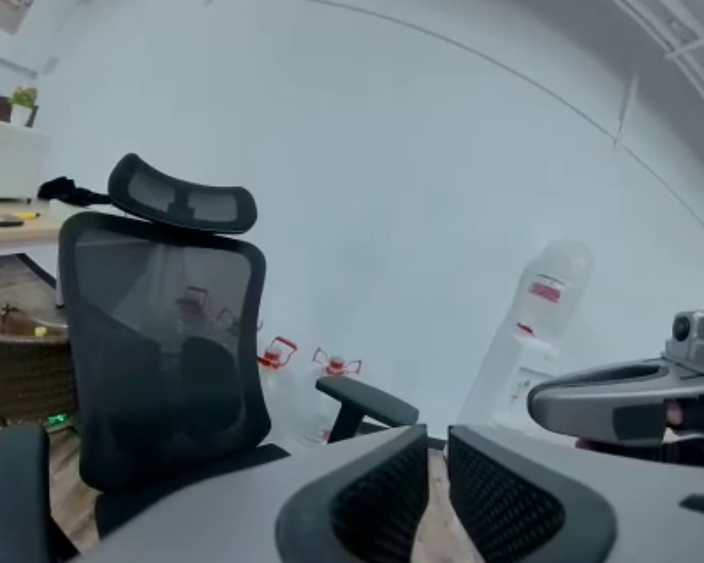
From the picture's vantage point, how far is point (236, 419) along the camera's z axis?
2.131 feet

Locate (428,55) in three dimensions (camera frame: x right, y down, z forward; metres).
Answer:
(0.302, -1.137, 1.074)

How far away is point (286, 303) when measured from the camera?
1.235 m

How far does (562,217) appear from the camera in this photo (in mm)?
1063

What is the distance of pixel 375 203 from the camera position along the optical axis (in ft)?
3.831

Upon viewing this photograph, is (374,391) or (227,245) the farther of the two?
(227,245)

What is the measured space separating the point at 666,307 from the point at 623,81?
62.36 inches

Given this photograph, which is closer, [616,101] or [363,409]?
[363,409]

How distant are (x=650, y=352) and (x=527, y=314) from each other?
124.2 cm

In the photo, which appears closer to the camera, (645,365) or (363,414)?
(645,365)

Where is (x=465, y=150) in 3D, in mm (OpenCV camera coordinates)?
(498, -630, 1101)

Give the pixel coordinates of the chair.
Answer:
[157,345]

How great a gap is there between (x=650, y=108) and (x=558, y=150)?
98.0cm

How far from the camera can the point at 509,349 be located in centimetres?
103.0

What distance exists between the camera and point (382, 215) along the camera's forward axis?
116.9cm

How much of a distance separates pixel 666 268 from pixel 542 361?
1297 mm

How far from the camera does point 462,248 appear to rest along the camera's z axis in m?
1.146

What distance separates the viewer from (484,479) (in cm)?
6.5
